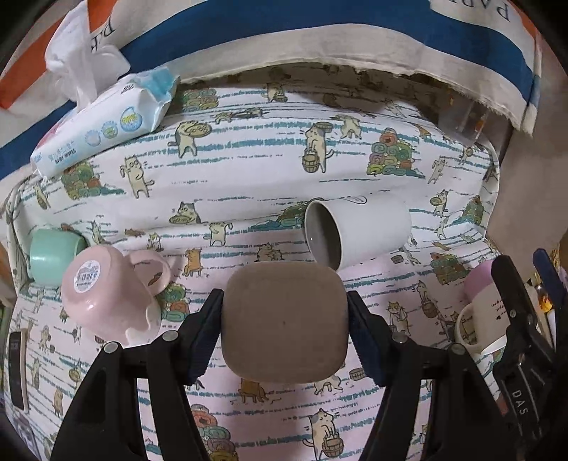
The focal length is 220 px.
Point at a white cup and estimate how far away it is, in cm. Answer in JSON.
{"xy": [359, 232], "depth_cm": 20.2}
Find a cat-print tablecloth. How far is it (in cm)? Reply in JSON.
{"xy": [248, 170], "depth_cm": 21.4}
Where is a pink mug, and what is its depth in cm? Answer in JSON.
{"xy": [109, 294], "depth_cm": 12.7}
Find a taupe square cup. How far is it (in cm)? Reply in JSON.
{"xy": [284, 321], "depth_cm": 9.3}
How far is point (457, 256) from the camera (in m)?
0.270
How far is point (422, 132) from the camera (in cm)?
21.9
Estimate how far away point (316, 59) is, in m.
0.167
